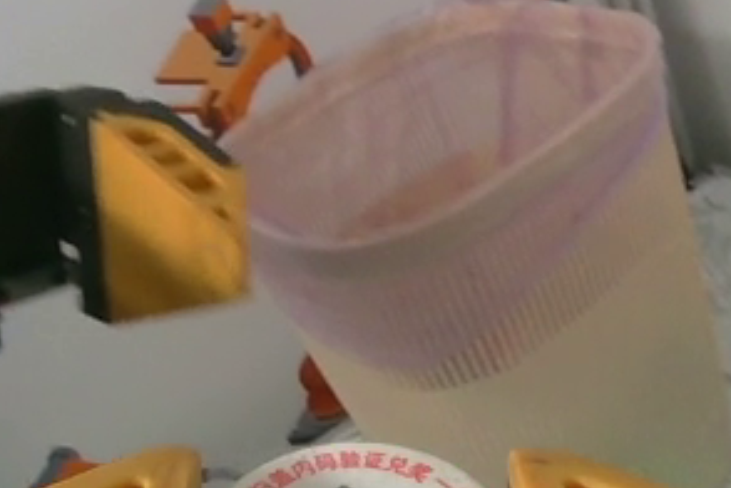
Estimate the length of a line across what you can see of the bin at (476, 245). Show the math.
Real span ≈ 23.3 cm
Edge pixels: (278, 306), (691, 226)
Span in pixels = √((691 - 278)² + (306 - 226)²) = 421 px
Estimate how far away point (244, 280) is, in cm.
23.3
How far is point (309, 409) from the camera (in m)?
0.892
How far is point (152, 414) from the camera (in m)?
0.828
